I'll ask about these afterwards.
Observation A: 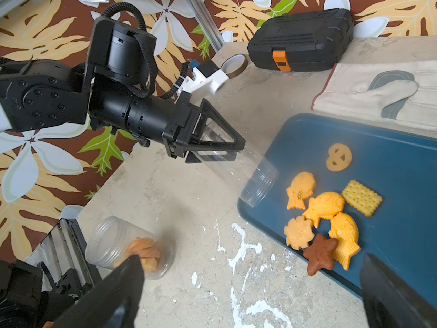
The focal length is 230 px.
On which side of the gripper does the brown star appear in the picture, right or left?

right

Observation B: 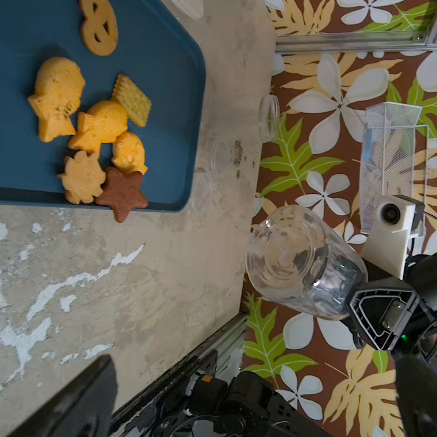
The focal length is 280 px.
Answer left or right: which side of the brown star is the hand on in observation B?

right

